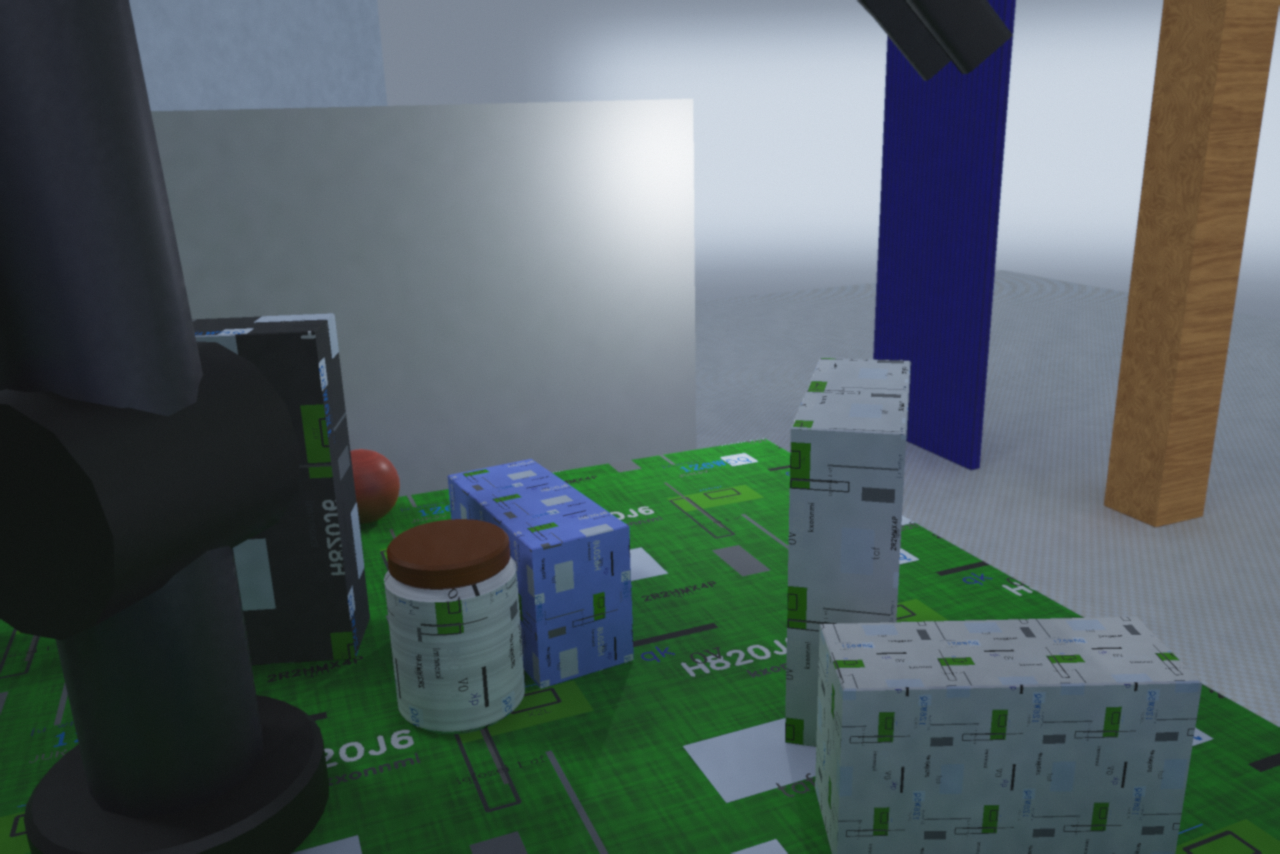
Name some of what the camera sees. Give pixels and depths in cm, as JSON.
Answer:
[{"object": "box", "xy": [557, 567], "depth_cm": 62.1}]

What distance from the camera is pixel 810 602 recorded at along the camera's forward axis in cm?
54.6

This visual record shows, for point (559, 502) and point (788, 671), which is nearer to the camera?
point (788, 671)

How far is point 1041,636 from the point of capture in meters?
0.49

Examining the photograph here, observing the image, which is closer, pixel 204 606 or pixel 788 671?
pixel 204 606

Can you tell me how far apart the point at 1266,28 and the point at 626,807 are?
243.1 centimetres

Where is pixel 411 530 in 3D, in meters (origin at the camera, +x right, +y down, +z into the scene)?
(-0.138, 0.063, 0.609)

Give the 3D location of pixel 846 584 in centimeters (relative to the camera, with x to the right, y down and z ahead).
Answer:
(11.0, 8.4, 53.8)

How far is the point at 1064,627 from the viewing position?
49.7 centimetres

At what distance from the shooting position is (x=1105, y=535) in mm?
2480

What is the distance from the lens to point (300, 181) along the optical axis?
1050 mm

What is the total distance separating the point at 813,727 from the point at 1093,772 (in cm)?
15.3

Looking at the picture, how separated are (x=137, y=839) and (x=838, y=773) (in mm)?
323

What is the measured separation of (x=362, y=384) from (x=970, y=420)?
2183mm

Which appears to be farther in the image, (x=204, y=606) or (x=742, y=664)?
(x=742, y=664)

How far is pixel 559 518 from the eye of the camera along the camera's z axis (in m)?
0.65

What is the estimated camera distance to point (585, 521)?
0.65m

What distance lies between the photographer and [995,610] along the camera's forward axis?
0.72 m
